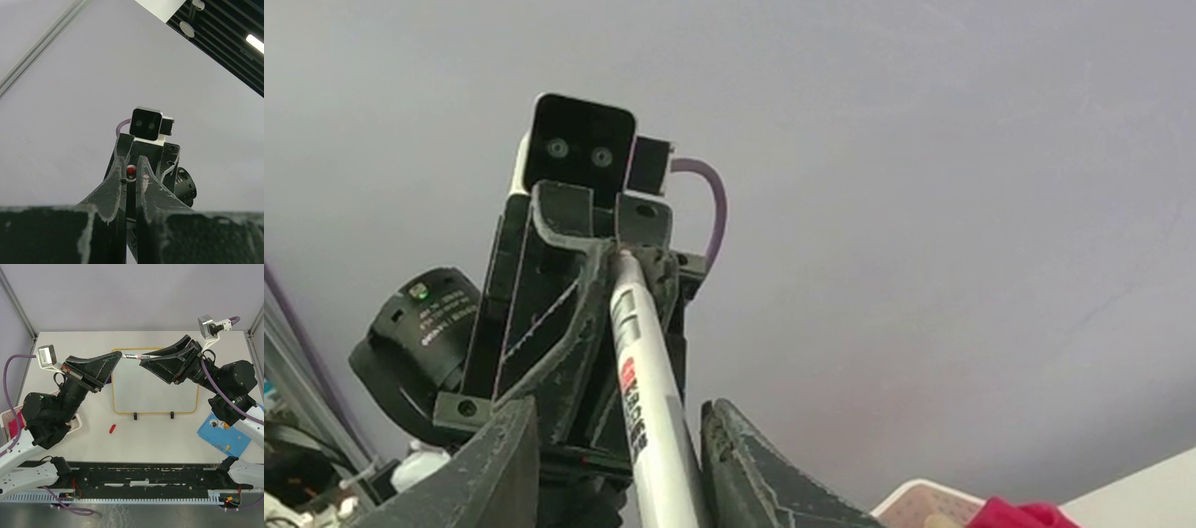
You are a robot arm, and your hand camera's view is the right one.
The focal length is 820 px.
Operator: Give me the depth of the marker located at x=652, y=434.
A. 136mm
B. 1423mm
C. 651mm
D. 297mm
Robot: A
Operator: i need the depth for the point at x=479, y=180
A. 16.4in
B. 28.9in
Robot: B
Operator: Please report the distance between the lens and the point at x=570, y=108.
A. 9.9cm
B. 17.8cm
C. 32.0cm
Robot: C
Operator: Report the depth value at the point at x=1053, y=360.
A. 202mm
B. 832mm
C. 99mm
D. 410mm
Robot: B
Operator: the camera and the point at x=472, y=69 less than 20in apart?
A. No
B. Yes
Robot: A
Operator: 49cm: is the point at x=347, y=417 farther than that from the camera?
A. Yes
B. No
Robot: A
